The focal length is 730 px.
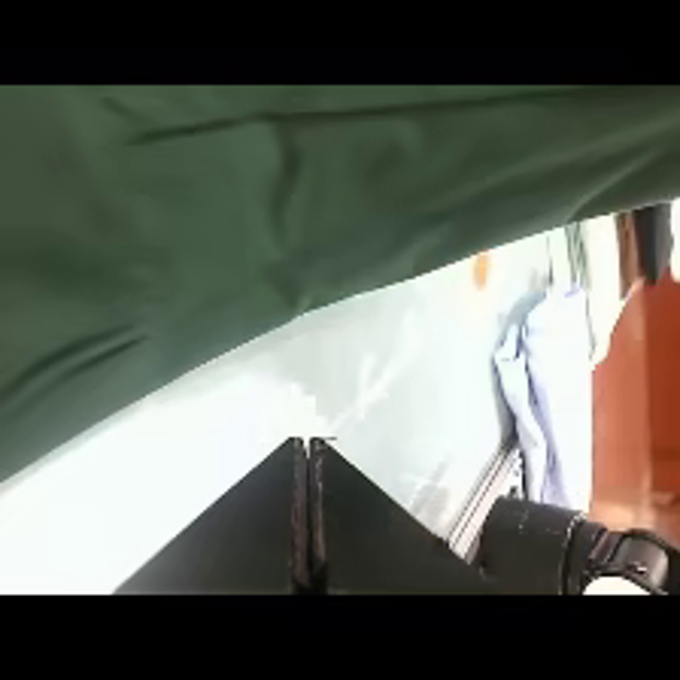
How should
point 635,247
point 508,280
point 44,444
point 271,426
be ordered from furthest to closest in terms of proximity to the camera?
point 635,247
point 508,280
point 271,426
point 44,444

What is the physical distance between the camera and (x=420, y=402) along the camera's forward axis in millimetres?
531

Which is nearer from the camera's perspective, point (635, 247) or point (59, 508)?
point (59, 508)

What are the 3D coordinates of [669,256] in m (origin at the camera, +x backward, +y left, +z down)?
(-0.988, -0.478, -0.129)

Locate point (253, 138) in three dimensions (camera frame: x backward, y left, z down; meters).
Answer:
(-0.336, 0.029, -0.099)

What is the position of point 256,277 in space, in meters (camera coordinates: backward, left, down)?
(-0.351, 0.029, -0.036)

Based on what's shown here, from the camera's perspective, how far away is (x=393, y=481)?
503 mm

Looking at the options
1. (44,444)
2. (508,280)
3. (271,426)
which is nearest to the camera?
(44,444)

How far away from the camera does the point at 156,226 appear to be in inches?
11.87

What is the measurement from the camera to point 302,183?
1.140ft

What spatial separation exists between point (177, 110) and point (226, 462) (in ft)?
0.540

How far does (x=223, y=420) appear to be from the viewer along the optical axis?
35.4 cm

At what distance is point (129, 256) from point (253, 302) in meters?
0.077

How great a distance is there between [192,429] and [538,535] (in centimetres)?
35.4

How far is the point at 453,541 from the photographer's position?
0.581m

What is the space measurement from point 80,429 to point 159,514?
6.3 centimetres

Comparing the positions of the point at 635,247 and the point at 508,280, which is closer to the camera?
the point at 508,280

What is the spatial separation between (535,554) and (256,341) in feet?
1.079

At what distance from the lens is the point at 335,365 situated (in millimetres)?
433

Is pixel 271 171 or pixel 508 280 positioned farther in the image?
pixel 508 280

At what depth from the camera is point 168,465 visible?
0.326m

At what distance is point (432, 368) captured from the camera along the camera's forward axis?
0.544 m

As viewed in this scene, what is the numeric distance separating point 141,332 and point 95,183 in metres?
0.061
